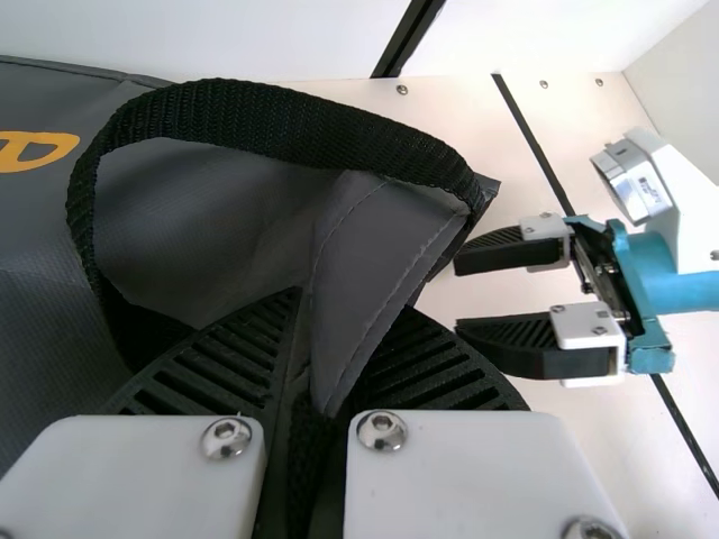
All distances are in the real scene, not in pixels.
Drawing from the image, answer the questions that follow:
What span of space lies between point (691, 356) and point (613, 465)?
0.216 meters

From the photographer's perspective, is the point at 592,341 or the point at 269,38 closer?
the point at 592,341

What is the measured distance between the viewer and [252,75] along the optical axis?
0.438m

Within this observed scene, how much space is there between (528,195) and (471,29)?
0.673ft

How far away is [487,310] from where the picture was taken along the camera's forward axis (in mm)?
451

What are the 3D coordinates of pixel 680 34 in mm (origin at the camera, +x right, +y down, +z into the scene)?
(497, -354, 673)

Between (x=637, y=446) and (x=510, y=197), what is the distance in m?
0.305

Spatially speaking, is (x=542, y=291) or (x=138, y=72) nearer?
(x=138, y=72)

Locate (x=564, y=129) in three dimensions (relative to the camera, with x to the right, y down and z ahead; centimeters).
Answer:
(29.3, -19.0, 62.2)

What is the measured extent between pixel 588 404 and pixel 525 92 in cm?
42.1

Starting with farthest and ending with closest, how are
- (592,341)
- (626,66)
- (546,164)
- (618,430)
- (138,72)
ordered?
(626,66) → (546,164) → (618,430) → (138,72) → (592,341)

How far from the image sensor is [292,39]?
0.412m

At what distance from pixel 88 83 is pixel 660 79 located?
2.658ft

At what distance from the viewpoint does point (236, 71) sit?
425 mm

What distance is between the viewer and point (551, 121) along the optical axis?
2.017 ft

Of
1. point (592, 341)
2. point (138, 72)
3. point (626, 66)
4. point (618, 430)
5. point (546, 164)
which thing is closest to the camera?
point (592, 341)

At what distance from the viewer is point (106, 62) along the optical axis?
35.9 centimetres

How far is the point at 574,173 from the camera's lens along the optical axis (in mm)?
595

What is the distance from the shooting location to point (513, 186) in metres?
0.535

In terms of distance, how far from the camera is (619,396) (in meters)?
0.479

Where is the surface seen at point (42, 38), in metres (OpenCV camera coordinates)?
(-0.235, -0.166, 0.322)

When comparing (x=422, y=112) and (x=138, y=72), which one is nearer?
(x=138, y=72)

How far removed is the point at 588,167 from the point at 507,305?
0.933 ft
